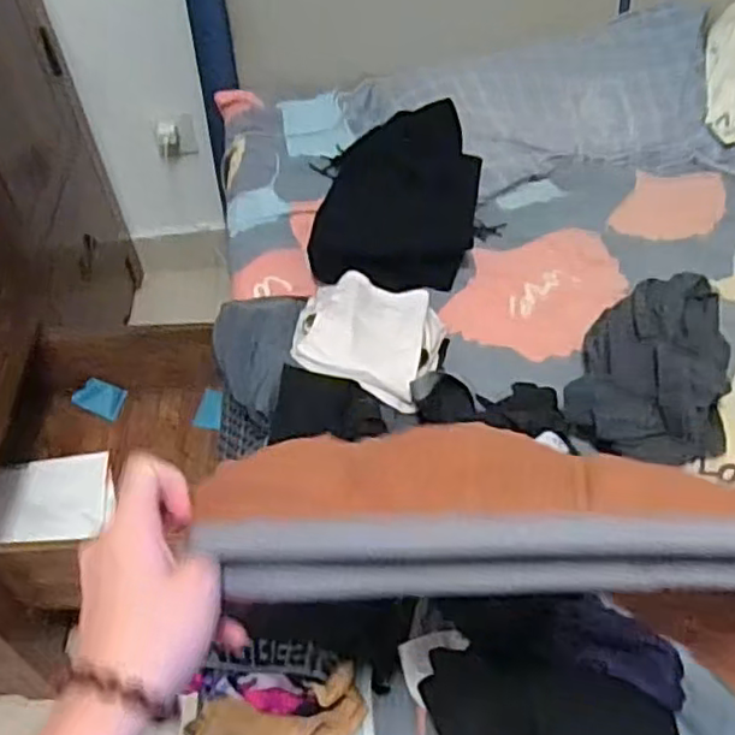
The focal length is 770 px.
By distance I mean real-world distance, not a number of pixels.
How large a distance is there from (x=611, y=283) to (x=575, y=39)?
1.639ft

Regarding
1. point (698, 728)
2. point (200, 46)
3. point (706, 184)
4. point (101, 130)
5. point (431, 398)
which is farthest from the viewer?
point (101, 130)

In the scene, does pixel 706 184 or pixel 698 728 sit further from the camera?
pixel 706 184

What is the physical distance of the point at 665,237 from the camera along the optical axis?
110.8 centimetres

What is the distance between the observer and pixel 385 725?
689 millimetres

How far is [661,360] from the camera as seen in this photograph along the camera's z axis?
2.788ft

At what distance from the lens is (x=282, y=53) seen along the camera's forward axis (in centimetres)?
129.2

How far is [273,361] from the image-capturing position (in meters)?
0.874

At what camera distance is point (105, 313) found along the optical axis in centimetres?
159.6

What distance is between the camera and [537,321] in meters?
1.007

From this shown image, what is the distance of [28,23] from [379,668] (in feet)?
3.806

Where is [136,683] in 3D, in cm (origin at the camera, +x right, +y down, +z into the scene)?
(-10.8, 14.7, 35.9)

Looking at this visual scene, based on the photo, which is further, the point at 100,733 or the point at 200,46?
the point at 200,46

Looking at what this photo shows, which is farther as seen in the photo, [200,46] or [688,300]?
[200,46]

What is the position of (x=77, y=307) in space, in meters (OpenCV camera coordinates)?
(-0.540, -0.112, 1.421)

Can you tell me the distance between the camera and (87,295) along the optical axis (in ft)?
4.847

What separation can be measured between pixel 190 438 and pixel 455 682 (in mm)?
793

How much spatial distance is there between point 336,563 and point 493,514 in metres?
0.091

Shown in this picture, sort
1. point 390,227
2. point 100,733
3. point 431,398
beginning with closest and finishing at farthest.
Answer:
point 100,733, point 431,398, point 390,227

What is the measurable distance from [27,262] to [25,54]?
0.347 m

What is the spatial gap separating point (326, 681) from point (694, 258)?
76.9 cm

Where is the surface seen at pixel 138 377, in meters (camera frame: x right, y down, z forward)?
(-0.396, 0.016, 1.327)

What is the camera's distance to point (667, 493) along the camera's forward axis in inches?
16.53
